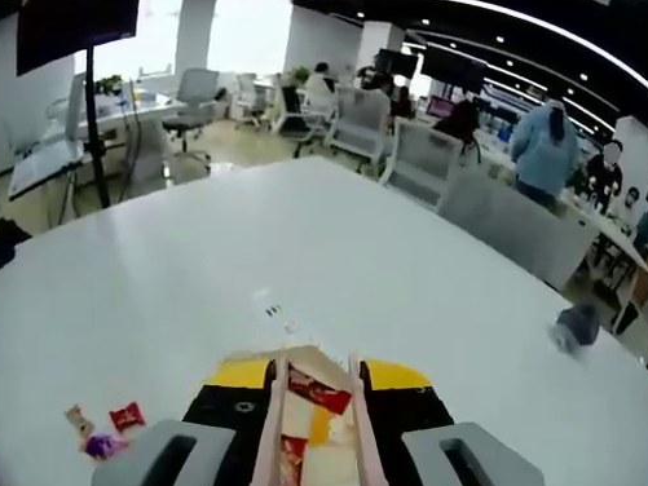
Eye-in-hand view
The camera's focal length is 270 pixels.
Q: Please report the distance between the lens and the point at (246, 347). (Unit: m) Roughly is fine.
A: about 0.34 meters
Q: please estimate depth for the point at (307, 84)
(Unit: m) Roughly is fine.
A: about 3.02 meters
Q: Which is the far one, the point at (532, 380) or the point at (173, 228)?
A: the point at (173, 228)
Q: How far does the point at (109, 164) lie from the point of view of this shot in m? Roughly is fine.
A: about 2.41 meters
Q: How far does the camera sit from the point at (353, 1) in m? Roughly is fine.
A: about 3.85 meters
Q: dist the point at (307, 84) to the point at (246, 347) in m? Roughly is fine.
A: about 3.42 meters
